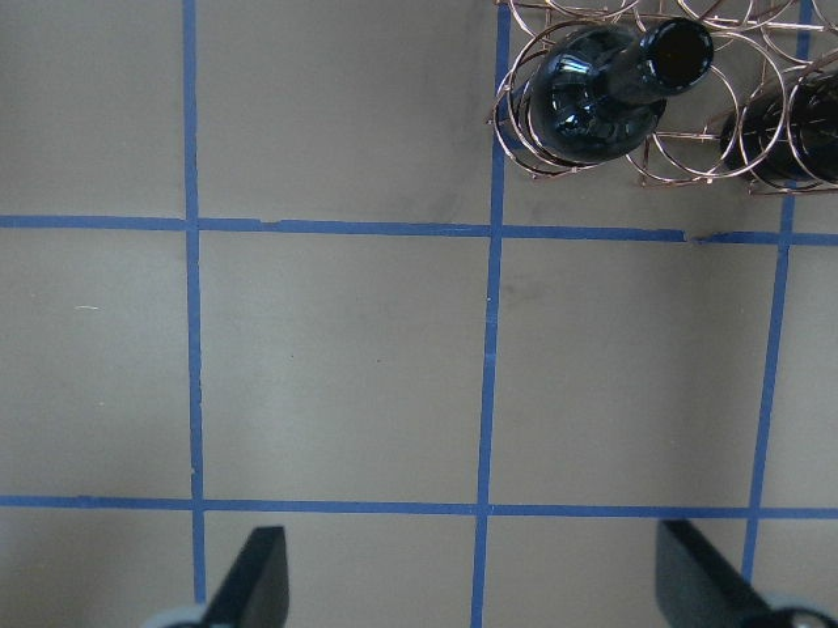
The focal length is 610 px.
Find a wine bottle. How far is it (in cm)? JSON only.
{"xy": [600, 88], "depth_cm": 28.7}
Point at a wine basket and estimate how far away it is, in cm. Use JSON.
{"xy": [769, 38], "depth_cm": 47.0}
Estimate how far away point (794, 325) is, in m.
0.505
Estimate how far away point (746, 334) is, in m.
0.506
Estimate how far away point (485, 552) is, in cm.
52.9
